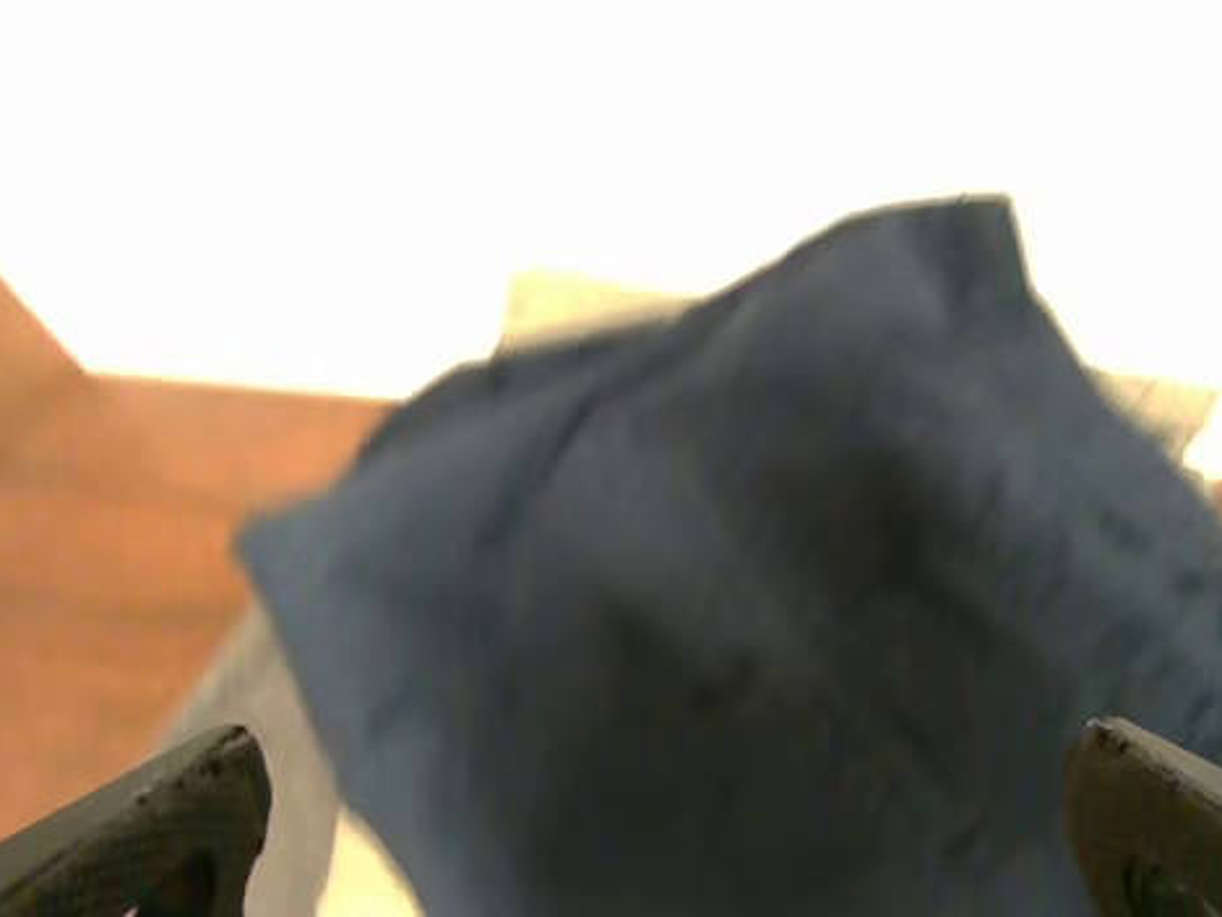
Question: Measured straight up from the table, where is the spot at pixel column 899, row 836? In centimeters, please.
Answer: 6.7 centimetres

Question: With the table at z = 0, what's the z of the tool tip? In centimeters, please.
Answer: 19.5 centimetres

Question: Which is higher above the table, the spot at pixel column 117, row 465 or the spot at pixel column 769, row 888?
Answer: the spot at pixel column 769, row 888

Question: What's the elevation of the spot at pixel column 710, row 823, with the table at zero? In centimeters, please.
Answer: 6.7 centimetres

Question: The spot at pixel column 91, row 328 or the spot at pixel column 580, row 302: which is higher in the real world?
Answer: the spot at pixel column 580, row 302

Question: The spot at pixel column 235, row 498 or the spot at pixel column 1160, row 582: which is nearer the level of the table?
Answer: the spot at pixel column 235, row 498

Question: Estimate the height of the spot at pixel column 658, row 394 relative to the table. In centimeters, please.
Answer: 10.7 centimetres

